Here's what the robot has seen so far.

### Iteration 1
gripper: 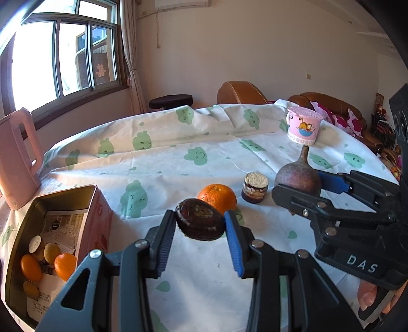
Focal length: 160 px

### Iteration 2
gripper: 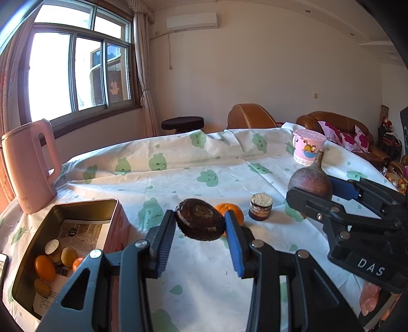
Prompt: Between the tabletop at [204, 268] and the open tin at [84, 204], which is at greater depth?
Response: The open tin

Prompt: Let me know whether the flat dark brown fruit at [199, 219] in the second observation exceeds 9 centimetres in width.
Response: Nope

